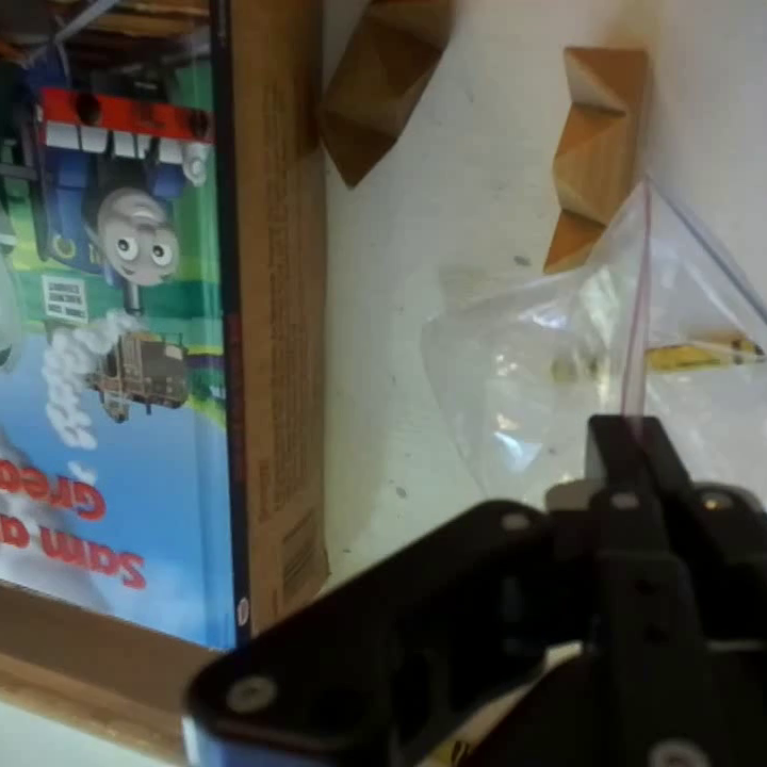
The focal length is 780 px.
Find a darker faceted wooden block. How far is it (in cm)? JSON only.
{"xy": [384, 90], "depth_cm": 23.1}
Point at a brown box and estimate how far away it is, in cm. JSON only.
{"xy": [282, 265], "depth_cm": 24.5}
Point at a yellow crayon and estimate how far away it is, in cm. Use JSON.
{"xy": [719, 353], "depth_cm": 24.1}
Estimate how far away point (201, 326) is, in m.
0.23
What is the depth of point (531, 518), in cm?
12.1
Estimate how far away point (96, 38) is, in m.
0.20
